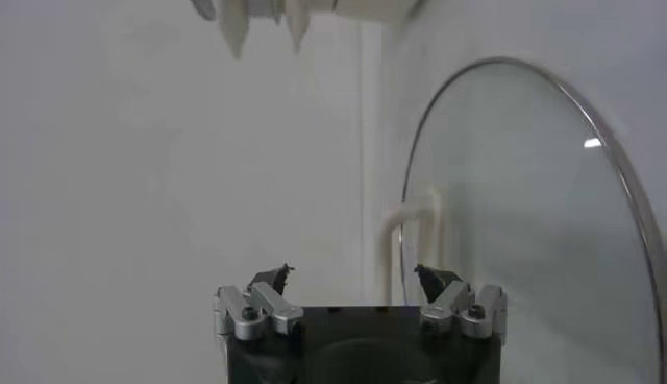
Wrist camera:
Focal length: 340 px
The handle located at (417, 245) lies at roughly 38 cm from the camera.
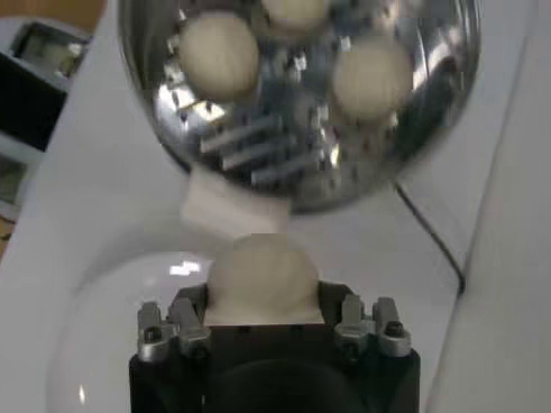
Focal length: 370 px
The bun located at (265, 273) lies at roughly 23 cm from the camera.
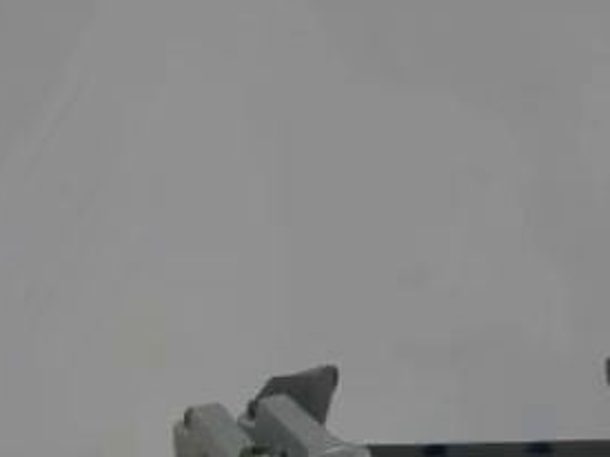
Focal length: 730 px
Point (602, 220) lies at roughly 43 cm from the camera.
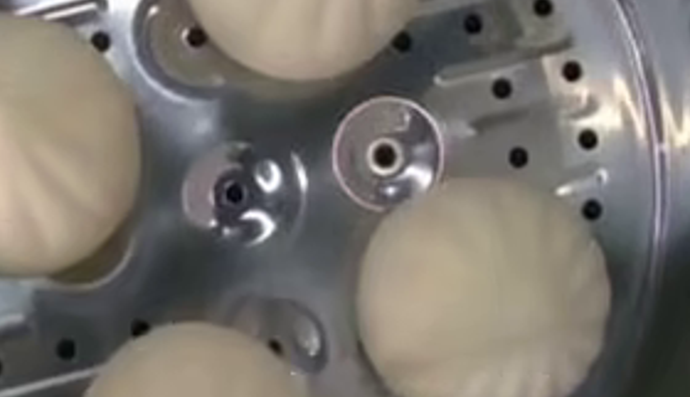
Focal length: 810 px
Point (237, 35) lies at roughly 24 cm from the camera.
